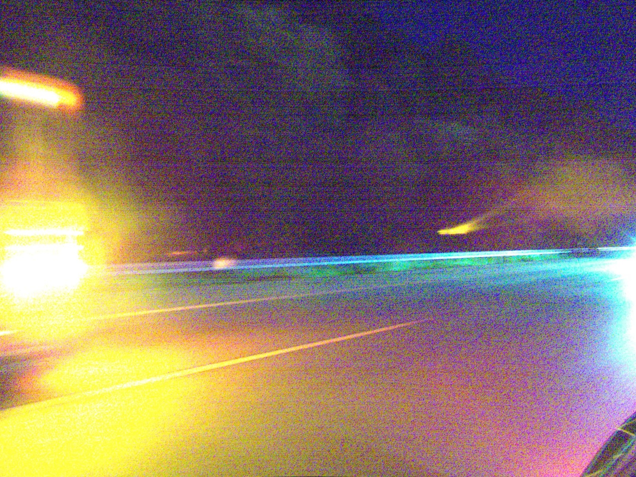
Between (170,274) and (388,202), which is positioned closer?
(170,274)

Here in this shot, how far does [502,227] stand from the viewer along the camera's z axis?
33003mm

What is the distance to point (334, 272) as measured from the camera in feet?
55.9

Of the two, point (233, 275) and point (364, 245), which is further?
point (364, 245)

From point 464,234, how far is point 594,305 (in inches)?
859

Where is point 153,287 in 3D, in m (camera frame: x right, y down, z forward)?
(-4.94, 1.40, 11.78)

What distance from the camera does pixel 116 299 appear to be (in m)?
9.38

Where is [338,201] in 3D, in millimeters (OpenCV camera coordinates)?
(1116, -1979, 21787)

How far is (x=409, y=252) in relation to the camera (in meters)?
23.3

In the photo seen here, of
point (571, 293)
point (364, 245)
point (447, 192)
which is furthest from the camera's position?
point (447, 192)

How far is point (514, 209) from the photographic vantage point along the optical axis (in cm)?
3416

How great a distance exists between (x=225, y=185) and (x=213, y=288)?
8.51 meters

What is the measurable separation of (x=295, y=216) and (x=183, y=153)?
622cm

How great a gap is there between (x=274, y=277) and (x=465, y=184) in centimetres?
2877

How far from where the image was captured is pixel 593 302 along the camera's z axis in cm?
939

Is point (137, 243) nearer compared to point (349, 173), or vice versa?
point (137, 243)

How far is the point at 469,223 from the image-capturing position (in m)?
32.7

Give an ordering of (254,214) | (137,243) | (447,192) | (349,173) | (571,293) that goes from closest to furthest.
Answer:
(571,293) < (137,243) < (254,214) < (349,173) < (447,192)

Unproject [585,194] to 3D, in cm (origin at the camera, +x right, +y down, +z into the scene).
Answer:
(3562, -559, 5315)

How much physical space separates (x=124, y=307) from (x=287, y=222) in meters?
11.6

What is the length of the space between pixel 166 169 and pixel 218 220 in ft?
12.7

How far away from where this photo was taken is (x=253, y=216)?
56.9 feet

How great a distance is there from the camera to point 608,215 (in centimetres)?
5793
